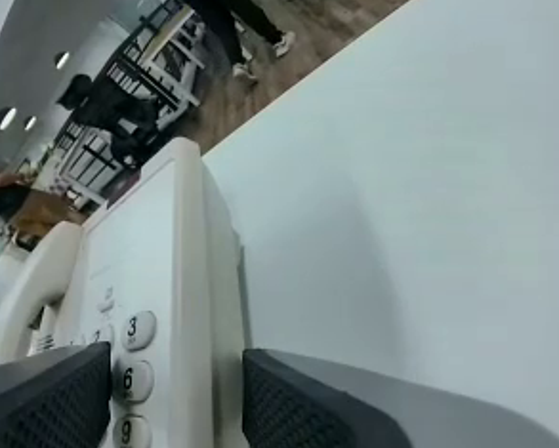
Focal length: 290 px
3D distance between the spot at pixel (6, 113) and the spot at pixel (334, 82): 5.9 m
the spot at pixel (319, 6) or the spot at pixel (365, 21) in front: the spot at pixel (365, 21)
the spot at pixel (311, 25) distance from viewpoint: 2.0 m
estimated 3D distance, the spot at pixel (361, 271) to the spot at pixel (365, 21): 1.9 m
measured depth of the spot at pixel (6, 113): 3.3 m
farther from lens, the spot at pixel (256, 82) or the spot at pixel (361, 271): the spot at pixel (256, 82)
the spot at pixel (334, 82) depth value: 0.2 m
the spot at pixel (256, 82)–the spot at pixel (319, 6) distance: 0.9 m
